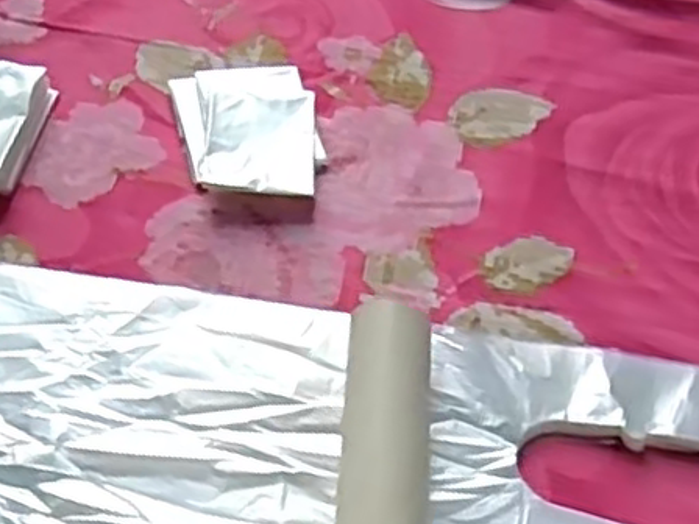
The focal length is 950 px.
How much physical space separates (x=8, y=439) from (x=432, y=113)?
0.312 m

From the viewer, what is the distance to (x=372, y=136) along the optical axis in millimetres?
573

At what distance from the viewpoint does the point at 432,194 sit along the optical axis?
0.548 meters

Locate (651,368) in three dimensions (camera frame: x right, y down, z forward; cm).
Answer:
(14.7, 5.2, 47.9)

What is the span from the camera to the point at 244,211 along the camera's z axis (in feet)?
1.756

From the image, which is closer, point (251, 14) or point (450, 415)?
point (450, 415)

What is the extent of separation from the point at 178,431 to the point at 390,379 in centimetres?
10.4

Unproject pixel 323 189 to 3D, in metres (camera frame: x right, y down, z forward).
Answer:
(-0.015, -0.042, 0.544)

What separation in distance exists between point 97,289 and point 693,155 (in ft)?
1.162

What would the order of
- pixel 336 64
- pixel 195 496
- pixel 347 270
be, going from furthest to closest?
pixel 336 64 → pixel 347 270 → pixel 195 496

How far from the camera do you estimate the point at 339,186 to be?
21.52 inches

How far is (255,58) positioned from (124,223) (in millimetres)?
153

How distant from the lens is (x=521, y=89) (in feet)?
1.975

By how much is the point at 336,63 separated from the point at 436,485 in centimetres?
28.9

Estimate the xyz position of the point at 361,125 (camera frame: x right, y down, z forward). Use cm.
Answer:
(0.7, -8.3, 57.7)

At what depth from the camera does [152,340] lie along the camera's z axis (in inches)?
18.64

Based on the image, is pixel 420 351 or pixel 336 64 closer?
pixel 420 351

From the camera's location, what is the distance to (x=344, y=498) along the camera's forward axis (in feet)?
1.348

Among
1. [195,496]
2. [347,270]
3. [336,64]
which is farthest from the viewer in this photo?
[336,64]

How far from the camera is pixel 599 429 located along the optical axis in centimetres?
46.2

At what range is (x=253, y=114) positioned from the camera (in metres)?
0.552

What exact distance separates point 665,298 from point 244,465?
0.239 meters

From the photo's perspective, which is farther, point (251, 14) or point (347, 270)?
point (251, 14)
